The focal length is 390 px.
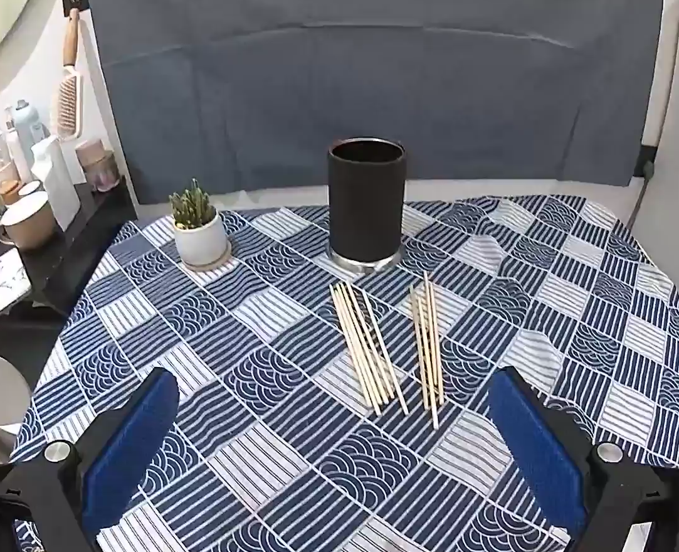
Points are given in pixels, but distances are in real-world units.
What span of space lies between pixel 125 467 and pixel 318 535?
271mm

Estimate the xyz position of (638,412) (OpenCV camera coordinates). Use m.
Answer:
(0.357, 0.166, 0.336)

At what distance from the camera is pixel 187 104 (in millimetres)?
608

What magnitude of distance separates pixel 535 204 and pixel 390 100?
1.108 ft

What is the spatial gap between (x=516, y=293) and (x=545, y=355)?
0.112 metres

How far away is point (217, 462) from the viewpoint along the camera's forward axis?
1.078 ft

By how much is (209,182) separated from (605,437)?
2.505 ft

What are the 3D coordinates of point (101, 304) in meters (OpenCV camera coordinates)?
(-0.353, 0.045, 0.495)

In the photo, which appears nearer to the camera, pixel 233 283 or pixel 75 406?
pixel 75 406

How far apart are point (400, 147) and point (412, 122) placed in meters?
0.204

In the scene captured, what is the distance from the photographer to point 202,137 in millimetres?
651

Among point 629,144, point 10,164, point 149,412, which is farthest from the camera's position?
point 629,144

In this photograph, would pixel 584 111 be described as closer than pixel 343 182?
No

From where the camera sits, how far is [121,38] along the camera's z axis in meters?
0.509

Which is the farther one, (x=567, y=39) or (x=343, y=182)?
(x=567, y=39)

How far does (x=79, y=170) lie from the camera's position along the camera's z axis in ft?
2.118

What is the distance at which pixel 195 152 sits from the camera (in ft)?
2.199

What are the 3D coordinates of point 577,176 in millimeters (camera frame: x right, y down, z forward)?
(550, -223, 744)

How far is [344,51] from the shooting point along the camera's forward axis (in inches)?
22.42

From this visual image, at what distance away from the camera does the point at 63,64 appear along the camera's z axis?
466mm

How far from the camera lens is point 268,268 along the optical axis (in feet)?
1.825

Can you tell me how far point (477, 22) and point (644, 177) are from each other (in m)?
0.616

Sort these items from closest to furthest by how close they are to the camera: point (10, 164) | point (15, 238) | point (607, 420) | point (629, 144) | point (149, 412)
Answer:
point (149, 412)
point (607, 420)
point (15, 238)
point (10, 164)
point (629, 144)
